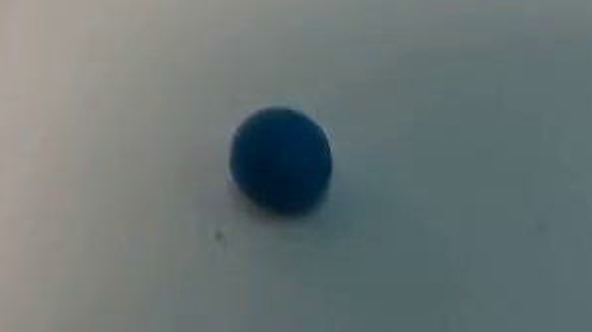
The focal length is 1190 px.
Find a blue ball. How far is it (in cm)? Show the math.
Pixel: (280, 150)
Endpoints: (281, 109), (281, 213)
Span in pixels = 213 - 109 = 104 px
Actual span ≈ 4.3 cm
Distance from the camera = focal length · actual span / span in pixels = 1190 · 4.3 / 104 = 49.2 cm
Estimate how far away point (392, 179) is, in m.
0.52
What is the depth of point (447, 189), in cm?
51.4
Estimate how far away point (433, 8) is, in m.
0.57
